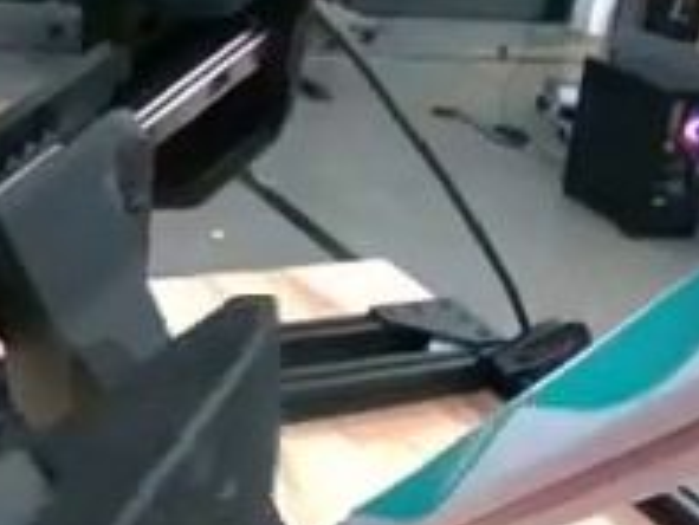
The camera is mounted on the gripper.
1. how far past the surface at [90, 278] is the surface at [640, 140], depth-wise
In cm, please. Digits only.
338
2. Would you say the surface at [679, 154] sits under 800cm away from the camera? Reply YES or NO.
YES
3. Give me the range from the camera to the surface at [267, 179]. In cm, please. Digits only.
365
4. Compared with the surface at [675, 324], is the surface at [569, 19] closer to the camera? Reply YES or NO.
NO
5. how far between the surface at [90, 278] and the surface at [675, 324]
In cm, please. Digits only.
11
